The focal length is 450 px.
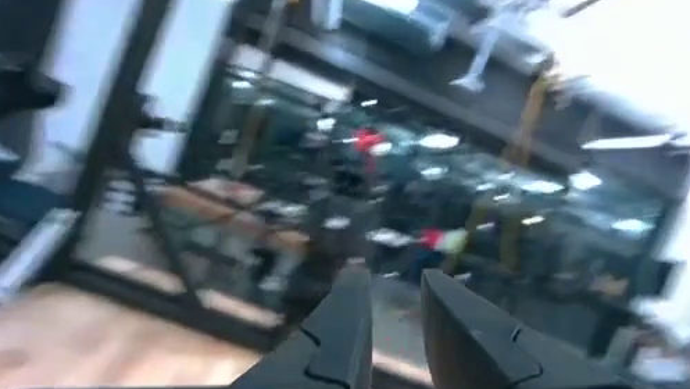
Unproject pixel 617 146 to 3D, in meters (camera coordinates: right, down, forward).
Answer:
(2.738, -0.481, 4.431)

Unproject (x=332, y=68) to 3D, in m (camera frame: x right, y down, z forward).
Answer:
(-0.115, -1.215, 4.438)

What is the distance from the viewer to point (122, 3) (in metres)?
3.471

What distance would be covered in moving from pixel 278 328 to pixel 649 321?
373.1 centimetres

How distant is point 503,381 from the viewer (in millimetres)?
60

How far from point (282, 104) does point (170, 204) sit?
260.5 centimetres

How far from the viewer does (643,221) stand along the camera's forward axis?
447.3 cm

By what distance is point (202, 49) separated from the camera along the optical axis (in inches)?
149.58

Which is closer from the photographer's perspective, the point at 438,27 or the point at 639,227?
the point at 438,27

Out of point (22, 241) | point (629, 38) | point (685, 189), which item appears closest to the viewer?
point (22, 241)

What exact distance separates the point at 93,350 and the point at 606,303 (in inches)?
171.41

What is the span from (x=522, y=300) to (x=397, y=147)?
203.0 centimetres

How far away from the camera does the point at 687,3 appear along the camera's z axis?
10.280 feet

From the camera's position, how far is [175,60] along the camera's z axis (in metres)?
3.770

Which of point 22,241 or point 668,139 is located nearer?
point 22,241

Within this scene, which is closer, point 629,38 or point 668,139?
point 629,38

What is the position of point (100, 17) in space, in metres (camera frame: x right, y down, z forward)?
(-1.807, -1.310, 3.445)

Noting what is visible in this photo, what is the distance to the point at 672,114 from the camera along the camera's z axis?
167.52 inches

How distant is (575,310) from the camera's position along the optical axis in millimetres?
4300

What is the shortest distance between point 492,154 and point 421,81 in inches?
40.03

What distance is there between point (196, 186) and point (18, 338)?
1432 mm

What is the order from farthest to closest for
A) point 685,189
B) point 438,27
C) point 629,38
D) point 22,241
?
point 685,189 → point 438,27 → point 629,38 → point 22,241

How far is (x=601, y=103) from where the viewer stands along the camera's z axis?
444.9 centimetres
